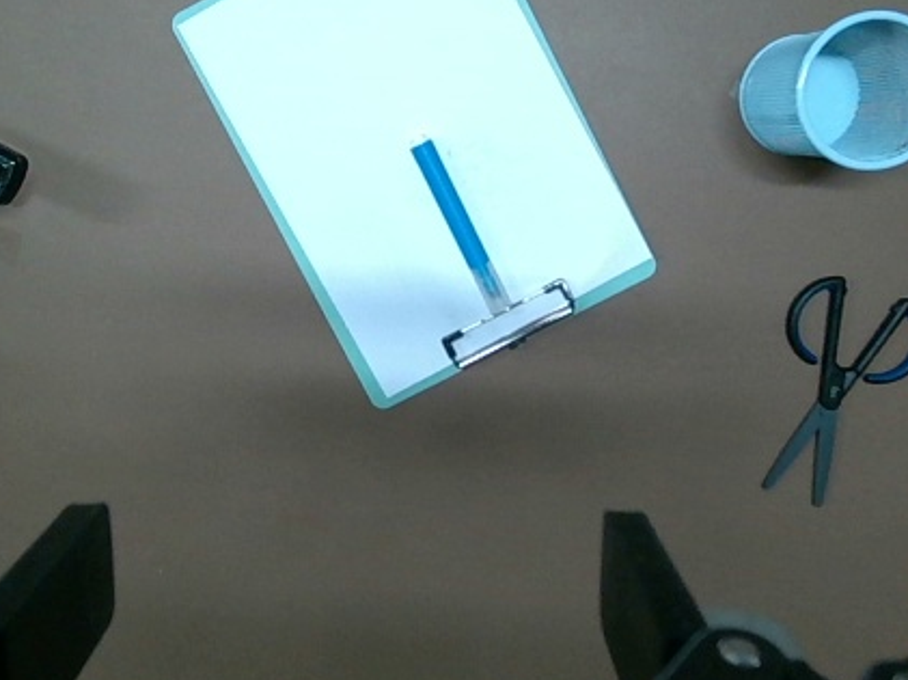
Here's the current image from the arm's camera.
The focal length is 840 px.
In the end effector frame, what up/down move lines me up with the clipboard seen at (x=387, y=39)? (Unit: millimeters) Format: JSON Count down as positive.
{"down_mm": -140}
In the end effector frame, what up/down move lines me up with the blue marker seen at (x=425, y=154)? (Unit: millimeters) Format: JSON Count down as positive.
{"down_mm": -63}
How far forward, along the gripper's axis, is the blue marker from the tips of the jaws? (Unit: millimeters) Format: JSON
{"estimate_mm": 411}
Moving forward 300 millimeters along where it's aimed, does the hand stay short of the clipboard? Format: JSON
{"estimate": true}
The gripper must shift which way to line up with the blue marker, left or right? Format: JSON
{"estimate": "right"}
